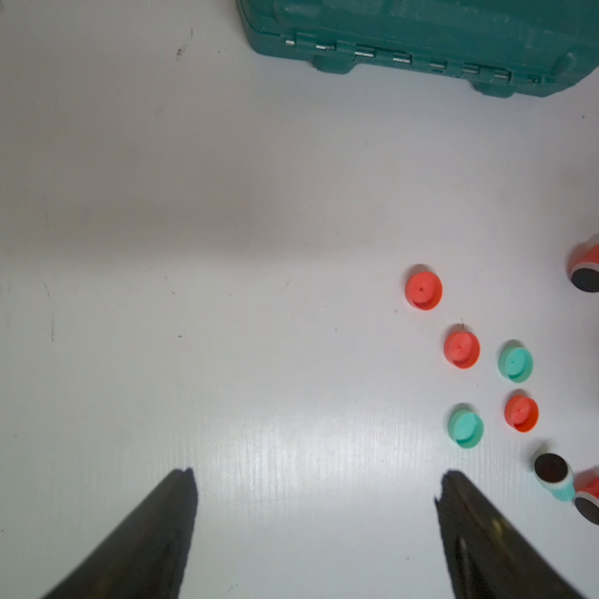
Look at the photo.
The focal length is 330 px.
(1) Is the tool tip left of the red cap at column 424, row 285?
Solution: Yes.
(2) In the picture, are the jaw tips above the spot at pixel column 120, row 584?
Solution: Yes.
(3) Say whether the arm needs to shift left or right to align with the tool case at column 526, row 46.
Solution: right
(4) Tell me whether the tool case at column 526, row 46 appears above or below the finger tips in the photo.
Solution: Above.
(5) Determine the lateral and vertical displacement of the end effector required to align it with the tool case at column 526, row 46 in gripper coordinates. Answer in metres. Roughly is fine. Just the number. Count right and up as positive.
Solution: [0.13, 0.12]
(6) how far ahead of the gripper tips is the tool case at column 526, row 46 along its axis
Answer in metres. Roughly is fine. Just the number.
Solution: 0.19
